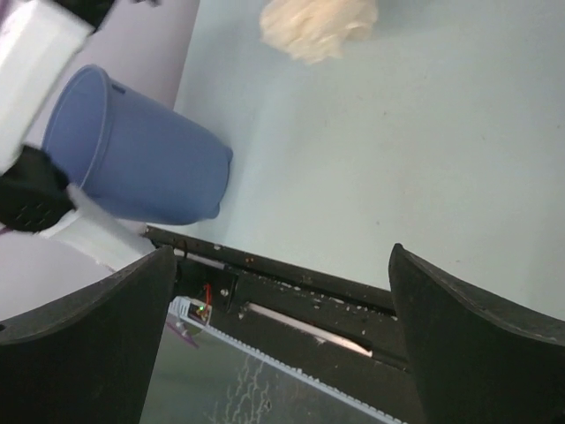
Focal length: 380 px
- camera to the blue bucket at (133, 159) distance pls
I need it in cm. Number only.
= 57.1
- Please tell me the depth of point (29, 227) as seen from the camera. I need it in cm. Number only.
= 42.4
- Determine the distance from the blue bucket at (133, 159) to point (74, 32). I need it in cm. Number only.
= 25.5
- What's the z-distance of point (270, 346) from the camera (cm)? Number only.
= 60.5
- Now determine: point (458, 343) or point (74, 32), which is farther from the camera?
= point (74, 32)
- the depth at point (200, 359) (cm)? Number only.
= 70.5
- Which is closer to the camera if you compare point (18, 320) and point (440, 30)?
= point (18, 320)
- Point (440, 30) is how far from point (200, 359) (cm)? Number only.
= 66.7
